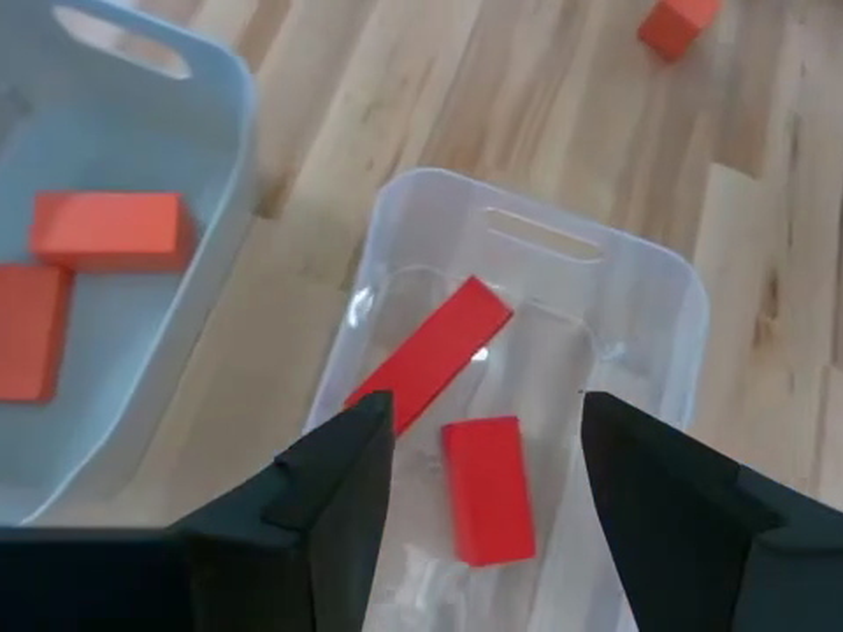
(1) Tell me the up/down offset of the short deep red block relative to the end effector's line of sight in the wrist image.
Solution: 97 mm down
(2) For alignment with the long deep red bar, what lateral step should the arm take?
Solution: 20 mm left
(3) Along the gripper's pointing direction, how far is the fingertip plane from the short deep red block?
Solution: About 111 mm
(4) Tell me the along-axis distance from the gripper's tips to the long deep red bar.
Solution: About 150 mm
